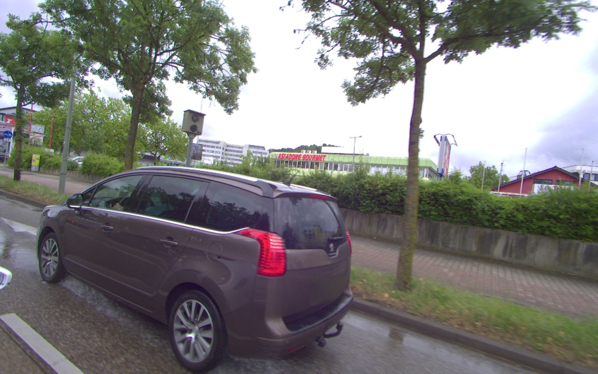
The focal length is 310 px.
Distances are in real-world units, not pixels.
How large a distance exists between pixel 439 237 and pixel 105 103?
52399 millimetres

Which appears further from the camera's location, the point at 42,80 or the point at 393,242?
the point at 42,80

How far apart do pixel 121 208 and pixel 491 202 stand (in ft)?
32.1

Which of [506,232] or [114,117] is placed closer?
[506,232]

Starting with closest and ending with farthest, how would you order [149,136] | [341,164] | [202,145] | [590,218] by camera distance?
[590,218] < [202,145] < [149,136] < [341,164]

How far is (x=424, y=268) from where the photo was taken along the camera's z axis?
23.8ft

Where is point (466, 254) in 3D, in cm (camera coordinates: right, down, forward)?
(520, 177, 961)

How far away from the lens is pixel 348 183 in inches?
460

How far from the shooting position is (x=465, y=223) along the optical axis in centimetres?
970

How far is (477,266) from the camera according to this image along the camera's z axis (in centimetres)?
811

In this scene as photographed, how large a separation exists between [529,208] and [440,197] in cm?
235

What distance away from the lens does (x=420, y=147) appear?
500 centimetres

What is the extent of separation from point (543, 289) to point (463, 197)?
11.8ft

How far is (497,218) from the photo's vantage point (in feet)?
30.2

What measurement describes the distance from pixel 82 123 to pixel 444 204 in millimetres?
47542

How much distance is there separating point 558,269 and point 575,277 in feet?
1.23

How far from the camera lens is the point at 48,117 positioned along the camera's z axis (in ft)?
130

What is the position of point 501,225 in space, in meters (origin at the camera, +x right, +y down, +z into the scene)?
(6.12, 0.89, 9.35)

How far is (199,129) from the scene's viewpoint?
26.7 feet

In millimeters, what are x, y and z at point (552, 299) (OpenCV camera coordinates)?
(4825, 1909, 5895)

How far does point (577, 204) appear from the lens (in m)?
8.14

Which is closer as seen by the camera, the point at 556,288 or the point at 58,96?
the point at 556,288

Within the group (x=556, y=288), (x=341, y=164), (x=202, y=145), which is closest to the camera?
(x=556, y=288)
